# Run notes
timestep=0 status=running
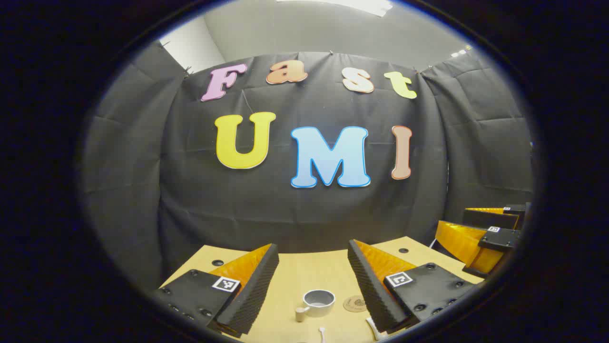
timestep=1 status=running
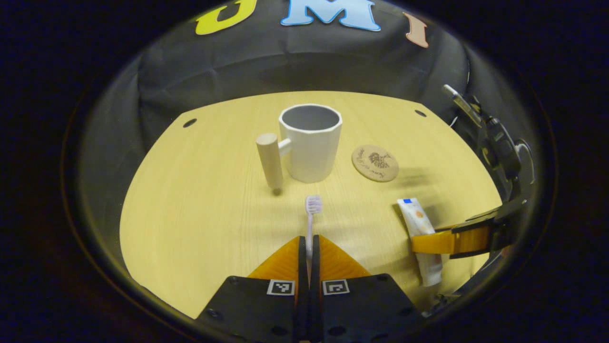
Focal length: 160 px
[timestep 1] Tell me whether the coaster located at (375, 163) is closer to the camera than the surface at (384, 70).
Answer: yes
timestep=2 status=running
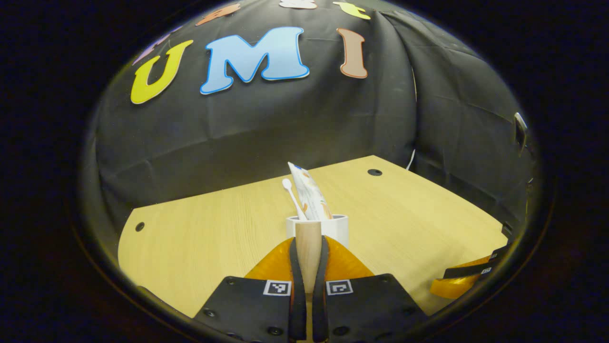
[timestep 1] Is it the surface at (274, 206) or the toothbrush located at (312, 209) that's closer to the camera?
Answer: toothbrush located at (312, 209)
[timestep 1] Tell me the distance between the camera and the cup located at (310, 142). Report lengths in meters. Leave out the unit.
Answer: 0.171
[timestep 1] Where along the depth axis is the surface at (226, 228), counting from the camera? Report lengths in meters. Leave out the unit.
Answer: 0.191
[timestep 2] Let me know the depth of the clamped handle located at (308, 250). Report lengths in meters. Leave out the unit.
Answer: 0.104
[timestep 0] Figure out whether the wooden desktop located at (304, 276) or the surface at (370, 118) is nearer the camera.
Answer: wooden desktop located at (304, 276)
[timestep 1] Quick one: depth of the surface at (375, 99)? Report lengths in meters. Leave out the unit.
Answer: 0.491
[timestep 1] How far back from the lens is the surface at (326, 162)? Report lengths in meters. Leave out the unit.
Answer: 0.208
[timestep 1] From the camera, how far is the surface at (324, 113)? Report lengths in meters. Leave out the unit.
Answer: 0.207
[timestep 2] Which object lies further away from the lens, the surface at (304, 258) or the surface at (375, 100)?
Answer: surface at (375, 100)
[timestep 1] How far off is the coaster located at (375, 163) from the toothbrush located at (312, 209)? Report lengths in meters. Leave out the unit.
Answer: 0.172
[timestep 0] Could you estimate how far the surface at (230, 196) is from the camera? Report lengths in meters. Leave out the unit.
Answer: 0.651
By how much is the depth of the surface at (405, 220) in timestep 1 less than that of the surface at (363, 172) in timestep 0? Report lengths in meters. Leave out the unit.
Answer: 0.471
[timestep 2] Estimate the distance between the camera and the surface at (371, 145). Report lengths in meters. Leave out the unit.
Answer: 0.715
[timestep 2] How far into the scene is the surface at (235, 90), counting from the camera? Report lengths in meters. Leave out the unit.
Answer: 0.421
